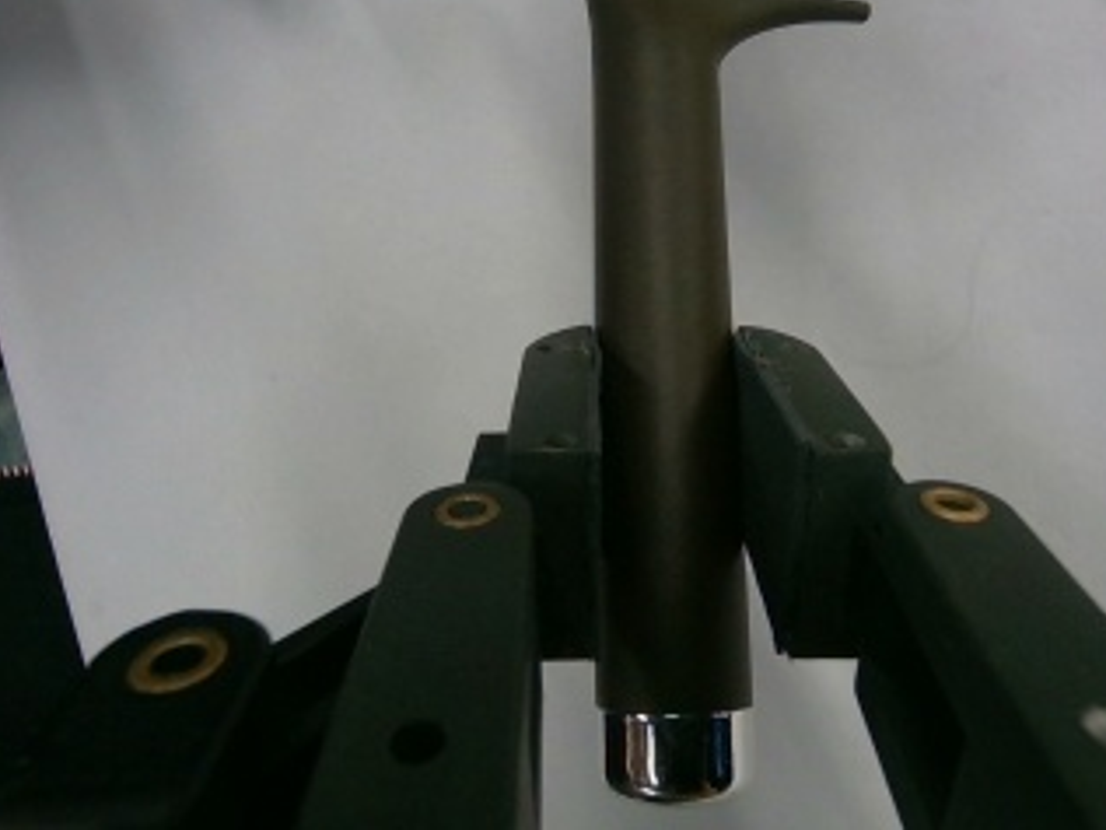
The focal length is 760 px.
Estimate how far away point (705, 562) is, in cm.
8.5
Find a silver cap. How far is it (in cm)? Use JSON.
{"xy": [670, 751], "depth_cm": 8.3}
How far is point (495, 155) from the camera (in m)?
0.20
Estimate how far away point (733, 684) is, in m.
0.09
